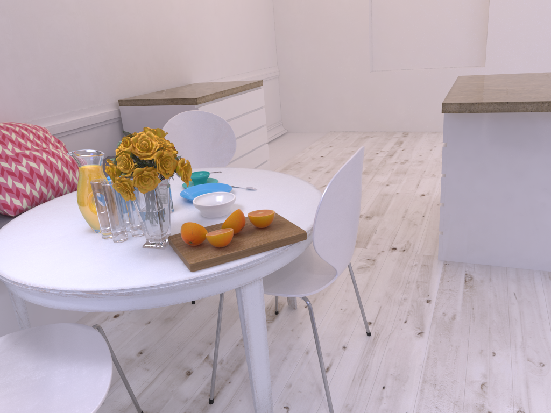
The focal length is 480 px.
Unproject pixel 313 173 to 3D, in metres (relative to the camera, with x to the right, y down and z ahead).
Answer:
(0.34, -0.29, 4.25)

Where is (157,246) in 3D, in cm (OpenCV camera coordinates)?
(-34, 11, 138)

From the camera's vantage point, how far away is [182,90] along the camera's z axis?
371 cm

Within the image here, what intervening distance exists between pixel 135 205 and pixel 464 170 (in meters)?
1.64

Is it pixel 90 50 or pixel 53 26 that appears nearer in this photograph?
pixel 53 26

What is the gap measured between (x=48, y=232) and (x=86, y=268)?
38 cm

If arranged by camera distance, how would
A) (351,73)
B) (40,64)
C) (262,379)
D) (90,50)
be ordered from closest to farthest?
(262,379) < (40,64) < (90,50) < (351,73)

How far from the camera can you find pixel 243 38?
5.10 m

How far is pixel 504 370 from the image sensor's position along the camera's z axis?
1.70 metres

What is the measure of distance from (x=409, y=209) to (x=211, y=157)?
144cm

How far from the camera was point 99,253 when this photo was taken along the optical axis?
1389 millimetres

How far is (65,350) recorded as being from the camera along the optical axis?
127 cm

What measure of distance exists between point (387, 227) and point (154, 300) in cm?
205

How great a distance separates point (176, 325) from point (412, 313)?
3.43 feet

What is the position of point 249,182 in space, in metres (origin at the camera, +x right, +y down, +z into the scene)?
(-0.11, -0.10, 1.95)

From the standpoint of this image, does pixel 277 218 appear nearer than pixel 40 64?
Yes

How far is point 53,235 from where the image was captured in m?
1.55

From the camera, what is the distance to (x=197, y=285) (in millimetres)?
1231

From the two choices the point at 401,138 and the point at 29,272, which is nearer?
the point at 29,272

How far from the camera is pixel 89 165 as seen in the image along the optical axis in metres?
1.46

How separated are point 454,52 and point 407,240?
3.34m

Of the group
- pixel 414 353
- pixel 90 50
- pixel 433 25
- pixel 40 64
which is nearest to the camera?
pixel 414 353

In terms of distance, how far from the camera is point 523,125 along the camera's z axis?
215 cm
